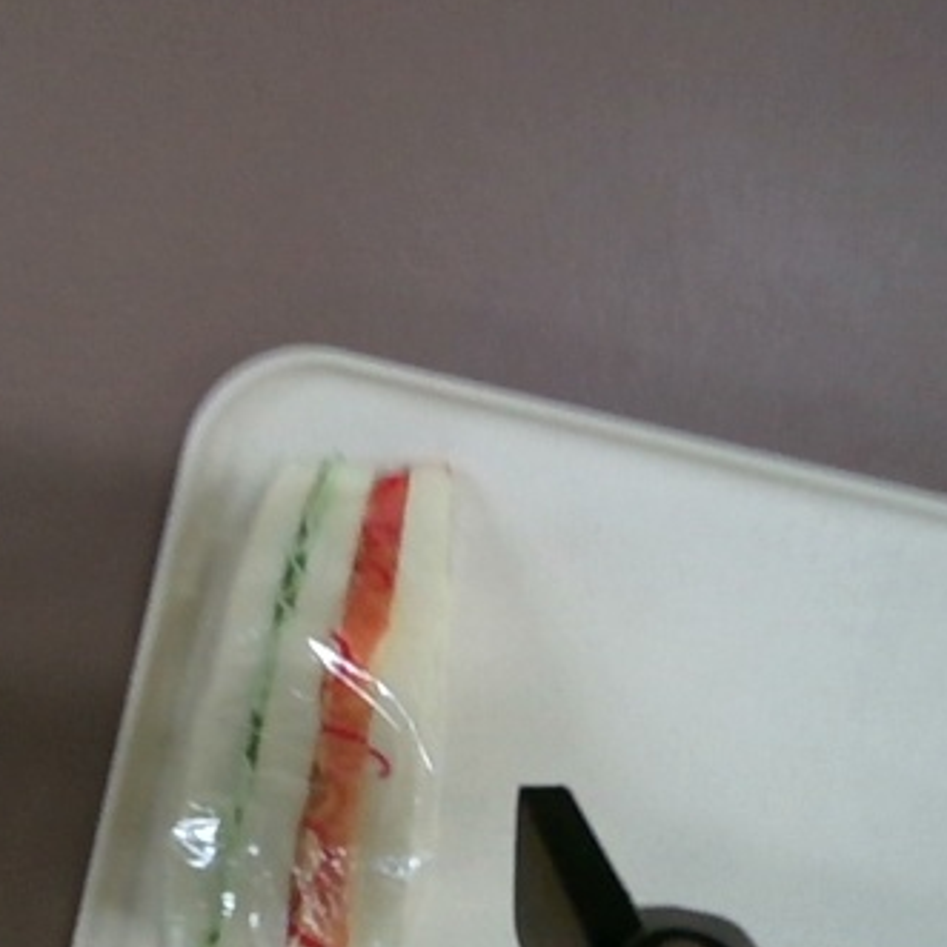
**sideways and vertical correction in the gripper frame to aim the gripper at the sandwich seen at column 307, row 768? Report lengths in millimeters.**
Go 7 mm to the right and 45 mm down.

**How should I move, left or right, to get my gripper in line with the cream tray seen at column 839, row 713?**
Right, I think.

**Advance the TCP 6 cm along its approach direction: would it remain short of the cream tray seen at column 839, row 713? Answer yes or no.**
yes

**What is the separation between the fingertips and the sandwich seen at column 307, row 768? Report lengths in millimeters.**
It's 109 mm.

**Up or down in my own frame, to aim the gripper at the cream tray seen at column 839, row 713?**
You'd move down.

